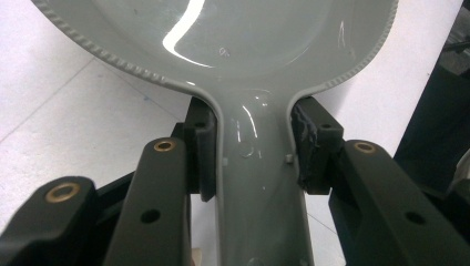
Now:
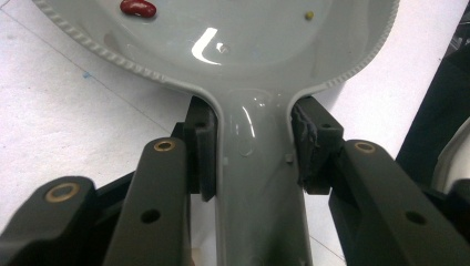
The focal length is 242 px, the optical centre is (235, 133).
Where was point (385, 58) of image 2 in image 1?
[377, 76]
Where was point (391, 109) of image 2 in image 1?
[386, 117]
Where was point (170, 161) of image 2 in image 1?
on the gripper
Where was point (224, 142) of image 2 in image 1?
moved
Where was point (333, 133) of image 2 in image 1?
on the gripper
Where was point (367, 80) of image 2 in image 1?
[362, 94]
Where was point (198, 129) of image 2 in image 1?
on the gripper
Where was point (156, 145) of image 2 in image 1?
on the gripper
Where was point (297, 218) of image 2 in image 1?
on the gripper
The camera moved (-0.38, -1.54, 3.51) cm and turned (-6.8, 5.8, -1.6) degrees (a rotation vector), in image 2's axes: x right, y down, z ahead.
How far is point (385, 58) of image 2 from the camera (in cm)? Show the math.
Match in image 1: (377, 76)
Lens distortion: small
Corrected for the turn = (377, 76) rotated by (6.8, -5.8, 1.6) degrees = (352, 52)
Shift in x = 352 − 385 = -33 px
Pixels from centre = 352 − 235 = 117 px
Depth = (focal length × move right − pixels from centre × move ahead) ÷ shift = (242 × (-0.38) − 117 × 3.51) ÷ (-33) = (-91.96 − 410.67) ÷ (-33) = -502.63 ÷ (-33) = 15.2 cm
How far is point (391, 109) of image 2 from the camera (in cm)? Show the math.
Match in image 1: (386, 117)
Lens distortion: small
Corrected for the turn = (386, 117) rotated by (6.8, -5.8, 1.6) degrees = (356, 93)
Shift in x = 356 − 391 = -35 px
Pixels from centre = 356 − 235 = 121 px
Depth = (focal length × move right − pixels from centre × move ahead) ÷ shift = (242 × (-0.38) − 121 × 3.51) ÷ (-35) = (-91.96 − 424.71) ÷ (-35) = -516.67 ÷ (-35) = 14.8 cm
